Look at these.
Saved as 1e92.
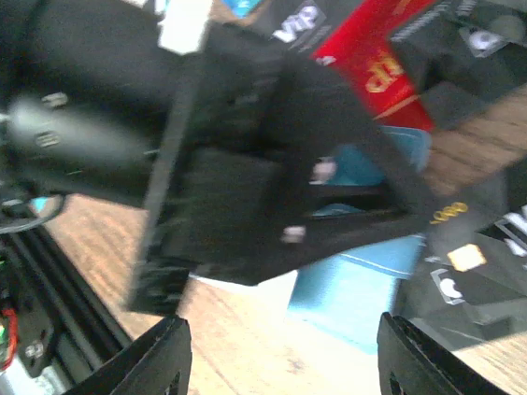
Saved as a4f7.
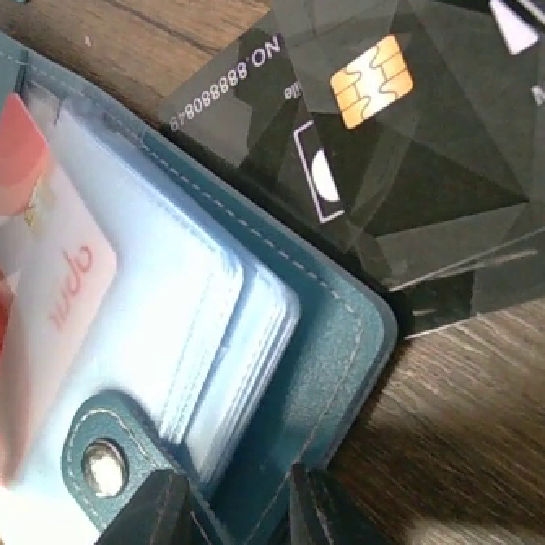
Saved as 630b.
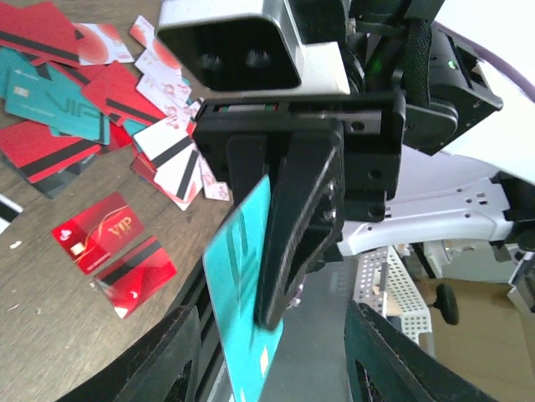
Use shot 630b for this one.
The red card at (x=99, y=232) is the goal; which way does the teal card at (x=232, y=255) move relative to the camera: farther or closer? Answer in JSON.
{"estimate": "farther"}
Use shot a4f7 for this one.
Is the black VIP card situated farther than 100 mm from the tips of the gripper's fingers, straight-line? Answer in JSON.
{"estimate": false}
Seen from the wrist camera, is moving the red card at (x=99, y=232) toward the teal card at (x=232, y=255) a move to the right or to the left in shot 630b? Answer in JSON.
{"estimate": "right"}
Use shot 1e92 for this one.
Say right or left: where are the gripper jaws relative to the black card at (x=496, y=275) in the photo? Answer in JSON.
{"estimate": "left"}
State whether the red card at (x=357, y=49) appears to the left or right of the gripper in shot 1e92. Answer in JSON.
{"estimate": "right"}
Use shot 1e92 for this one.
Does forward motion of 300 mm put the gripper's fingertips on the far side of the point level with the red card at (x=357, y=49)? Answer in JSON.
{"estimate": true}
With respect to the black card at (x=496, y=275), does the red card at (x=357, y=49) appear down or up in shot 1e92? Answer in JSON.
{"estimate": "up"}
